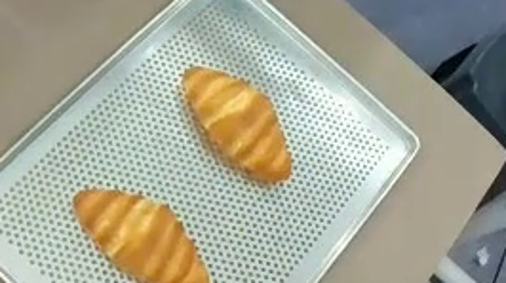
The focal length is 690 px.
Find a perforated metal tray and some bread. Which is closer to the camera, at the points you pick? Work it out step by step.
Perforated metal tray: pixel (124, 133), depth ≈ 68.1 cm
Bread: pixel (137, 232), depth ≈ 60.2 cm
Depths: 60.2 < 68.1
Answer: bread
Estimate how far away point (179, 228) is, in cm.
62.9
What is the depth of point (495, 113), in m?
1.376
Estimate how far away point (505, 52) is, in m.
1.426
